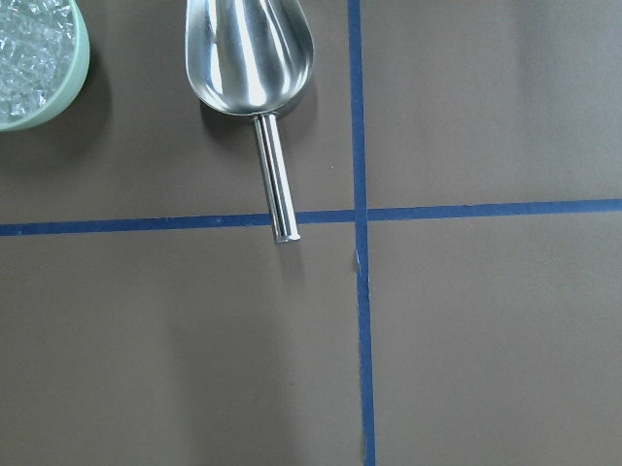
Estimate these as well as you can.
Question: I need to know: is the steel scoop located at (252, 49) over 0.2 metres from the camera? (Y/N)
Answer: Y

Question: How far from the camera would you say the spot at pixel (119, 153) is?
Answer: About 37.5 centimetres

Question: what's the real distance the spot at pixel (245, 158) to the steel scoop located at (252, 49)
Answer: About 8.5 centimetres

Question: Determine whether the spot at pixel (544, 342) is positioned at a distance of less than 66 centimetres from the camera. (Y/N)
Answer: Y

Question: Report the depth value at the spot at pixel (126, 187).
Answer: About 37.6 centimetres

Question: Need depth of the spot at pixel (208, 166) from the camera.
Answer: About 37.4 centimetres

